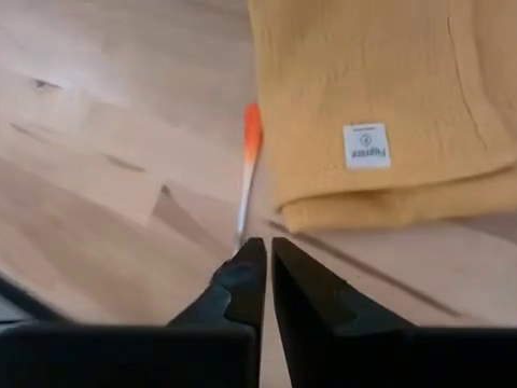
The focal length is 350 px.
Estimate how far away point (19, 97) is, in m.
0.353
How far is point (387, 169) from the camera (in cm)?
23.5
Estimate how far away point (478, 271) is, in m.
0.221
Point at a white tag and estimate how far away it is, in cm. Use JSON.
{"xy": [374, 149], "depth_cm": 24.1}
